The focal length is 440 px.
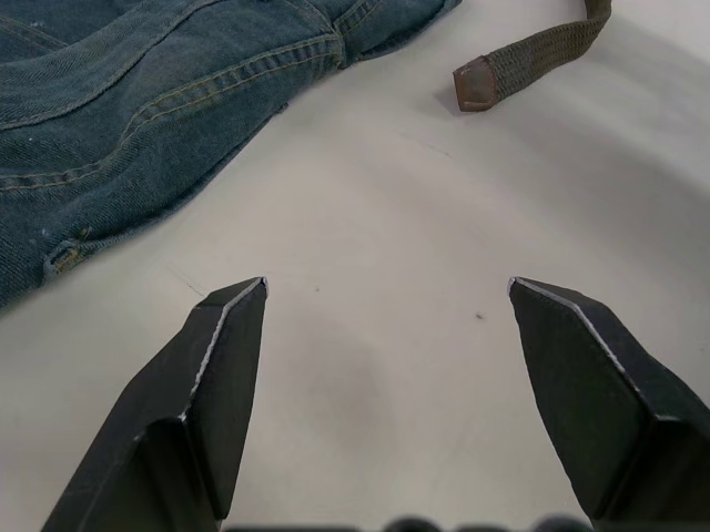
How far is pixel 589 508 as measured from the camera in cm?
7.1

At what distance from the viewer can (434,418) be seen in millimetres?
158

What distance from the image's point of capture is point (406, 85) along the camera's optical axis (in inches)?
11.05

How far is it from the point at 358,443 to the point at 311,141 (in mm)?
151

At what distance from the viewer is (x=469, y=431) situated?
0.156 meters

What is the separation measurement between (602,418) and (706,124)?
1.242ft

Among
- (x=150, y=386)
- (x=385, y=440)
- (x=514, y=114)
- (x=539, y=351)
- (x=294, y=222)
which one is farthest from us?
(x=514, y=114)

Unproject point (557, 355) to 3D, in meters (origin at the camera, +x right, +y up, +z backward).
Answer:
(0.038, -0.017, -0.080)

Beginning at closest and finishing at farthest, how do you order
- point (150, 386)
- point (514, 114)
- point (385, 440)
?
point (150, 386)
point (385, 440)
point (514, 114)

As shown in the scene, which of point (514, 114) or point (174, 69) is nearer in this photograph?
point (174, 69)

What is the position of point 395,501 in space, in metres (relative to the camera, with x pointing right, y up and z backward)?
(0.015, -0.077, -0.141)

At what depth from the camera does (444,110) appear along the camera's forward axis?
0.274 m

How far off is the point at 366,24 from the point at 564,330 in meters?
0.258

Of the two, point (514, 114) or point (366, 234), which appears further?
point (514, 114)

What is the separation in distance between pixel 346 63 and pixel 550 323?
0.234 m

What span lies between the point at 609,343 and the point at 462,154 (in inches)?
7.84

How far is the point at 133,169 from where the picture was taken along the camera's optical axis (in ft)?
0.603

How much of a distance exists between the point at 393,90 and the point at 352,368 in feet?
0.608

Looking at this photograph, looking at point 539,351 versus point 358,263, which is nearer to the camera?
point 539,351

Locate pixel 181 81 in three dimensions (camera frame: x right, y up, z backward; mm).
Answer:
(-78, 83, -203)

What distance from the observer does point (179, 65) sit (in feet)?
0.681

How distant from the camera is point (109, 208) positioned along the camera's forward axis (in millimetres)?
171

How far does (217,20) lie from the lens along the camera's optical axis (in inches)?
8.95
